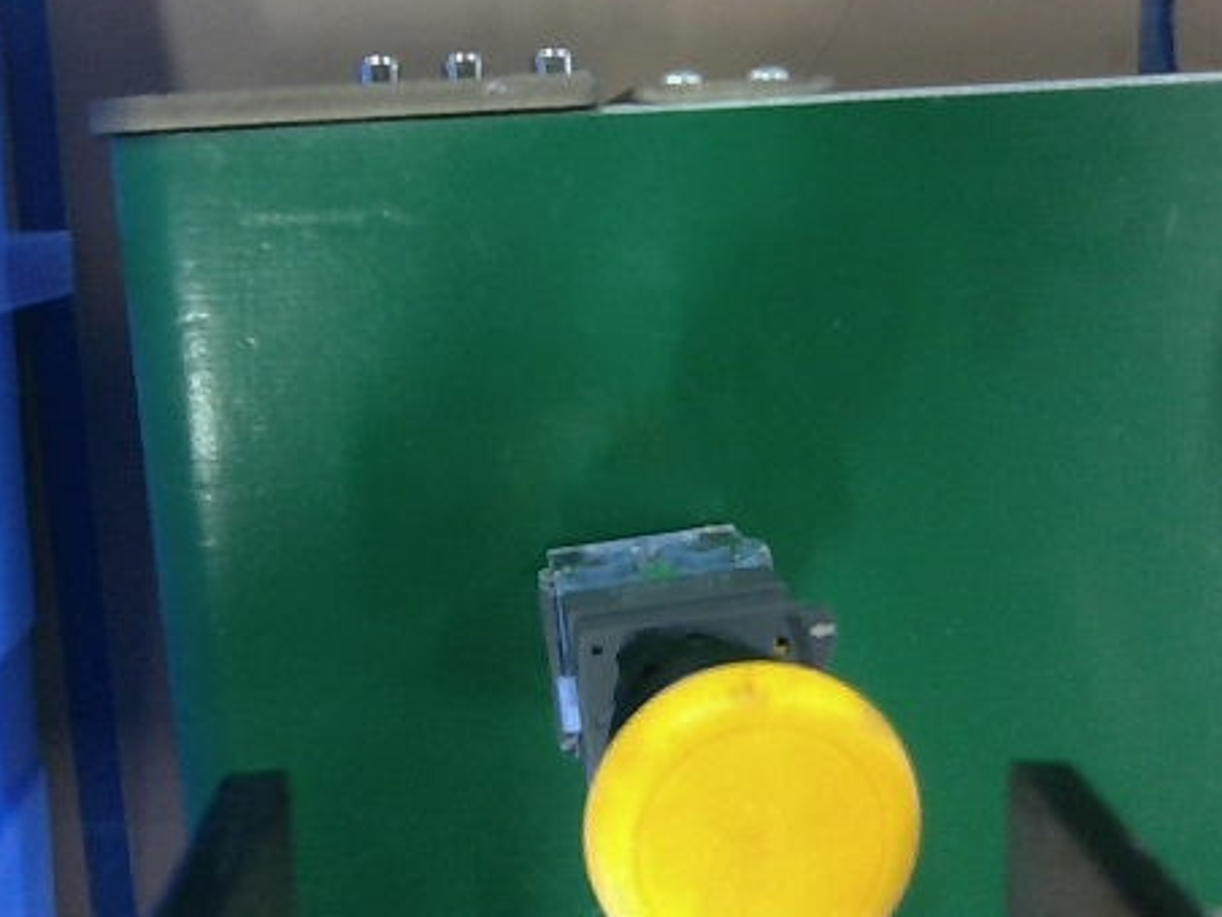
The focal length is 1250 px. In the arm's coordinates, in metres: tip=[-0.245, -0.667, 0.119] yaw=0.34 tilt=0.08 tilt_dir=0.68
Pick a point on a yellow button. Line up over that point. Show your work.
Yellow button: at (755, 799)
Going straight down, the gripper lands at: (639, 809)
Offset right in the picture ≈ 0.012 m
Offset up in the picture ≈ 0.006 m
Picture right, in the arm's axes = (cos(yaw), sin(yaw)) = (cos(0.34), sin(0.34)) = (0.943, 0.333)
Picture up, in the arm's axes = (-sin(yaw), cos(yaw)) = (-0.333, 0.943)
Move = offset right × picture right + offset up × picture up = 0.012 × (0.943, 0.333) + 0.006 × (-0.333, 0.943) = (0.009, 0.010) m
Target = tip + move = (-0.245, -0.667) + (0.009, 0.010) = (-0.236, -0.657) m
Length of the move = √(0.009² + 0.010²) = 0.013 m
Lined up to begin with (within 0.02 m)? 0.013 < 0.02, so yes
